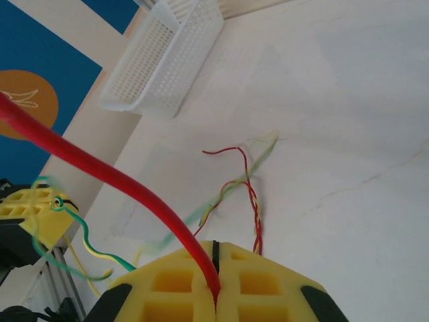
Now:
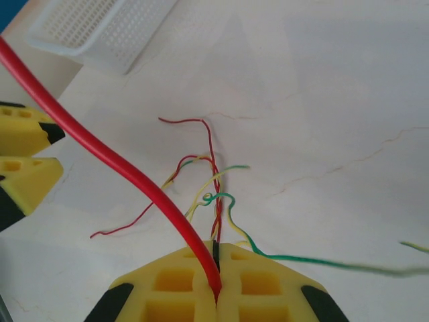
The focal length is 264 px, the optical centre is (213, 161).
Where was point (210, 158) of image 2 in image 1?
[246, 181]
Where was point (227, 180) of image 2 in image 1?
[266, 201]
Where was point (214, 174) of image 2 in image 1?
[251, 196]
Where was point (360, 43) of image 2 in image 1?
[386, 48]
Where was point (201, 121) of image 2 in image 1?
[237, 148]
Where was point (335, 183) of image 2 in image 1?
[373, 193]
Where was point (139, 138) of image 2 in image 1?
[188, 171]
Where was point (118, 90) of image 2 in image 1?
[169, 132]
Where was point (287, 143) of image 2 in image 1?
[320, 158]
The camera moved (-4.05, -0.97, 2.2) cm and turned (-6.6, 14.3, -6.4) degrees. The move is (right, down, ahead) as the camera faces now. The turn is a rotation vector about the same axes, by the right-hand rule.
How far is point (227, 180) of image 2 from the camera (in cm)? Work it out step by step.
Same point in image 1: (266, 201)
Lens distortion: small
Without the rotation = (266, 201) rotated by (6.6, -14.3, 6.4) degrees = (196, 172)
Shift in x = 196 − 227 = -31 px
Pixels from centre = 196 − 213 = -17 px
Depth = (focal length × move right − pixels from centre × move ahead) ÷ shift = (264 × (-4.05) − (-17) × 2.2) ÷ (-31) = (-1069.2 − (-37.4)) ÷ (-31) = -1031.8 ÷ (-31) = 33.3 cm
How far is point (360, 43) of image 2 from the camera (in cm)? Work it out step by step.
Same point in image 1: (386, 48)
Lens distortion: small
Without the rotation = (386, 48) rotated by (6.6, -14.3, 6.4) degrees = (321, 42)
Shift in x = 321 − 360 = -39 px
Pixels from centre = 321 − 213 = 108 px
Depth = (focal length × move right − pixels from centre × move ahead) ÷ shift = (264 × (-4.05) − 108 × 2.2) ÷ (-39) = (-1069.2 − 237.6) ÷ (-39) = -1306.8 ÷ (-39) = 33.5 cm
